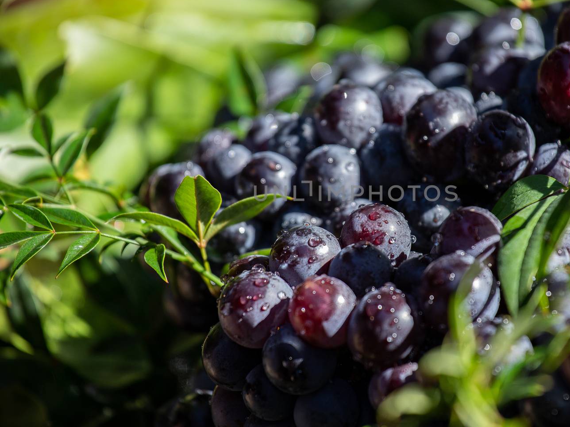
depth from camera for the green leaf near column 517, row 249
Looking through the camera, the green leaf near column 517, row 249 is about 195 mm away.
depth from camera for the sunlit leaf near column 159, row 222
Looking through the camera, the sunlit leaf near column 159, row 222 is about 224 mm away.
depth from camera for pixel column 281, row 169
Looking through the camera, pixel column 281, row 169 is about 256 mm away.
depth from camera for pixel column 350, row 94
Looking through the camera, pixel column 350, row 94 is about 260 mm away.
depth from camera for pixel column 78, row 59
Looking through the camera, pixel column 78, row 59 is about 375 mm away.
